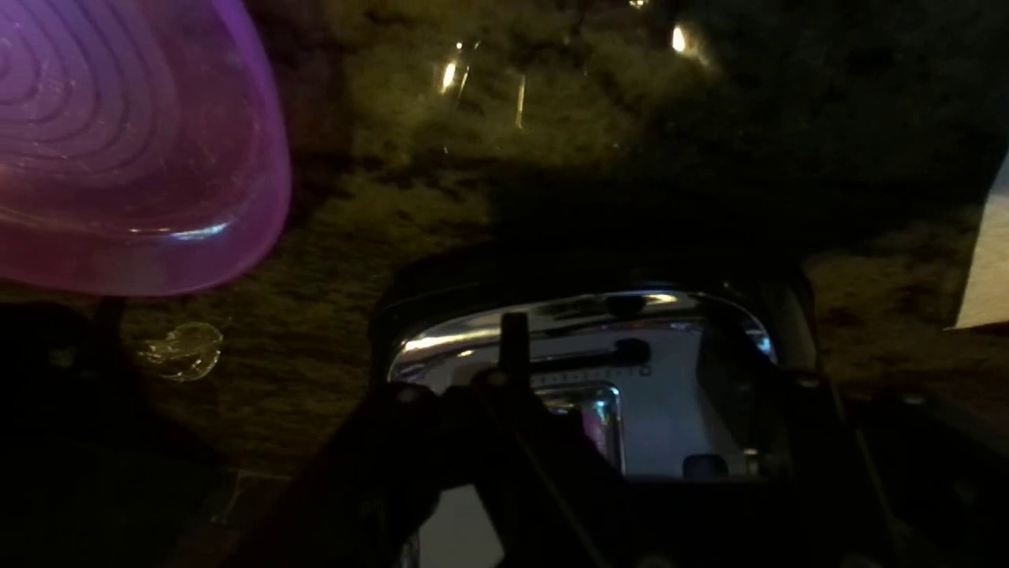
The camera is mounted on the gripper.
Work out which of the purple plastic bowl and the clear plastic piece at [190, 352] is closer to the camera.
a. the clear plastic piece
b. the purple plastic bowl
b
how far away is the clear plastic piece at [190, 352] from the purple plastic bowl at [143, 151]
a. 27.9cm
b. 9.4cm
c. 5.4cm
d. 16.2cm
d
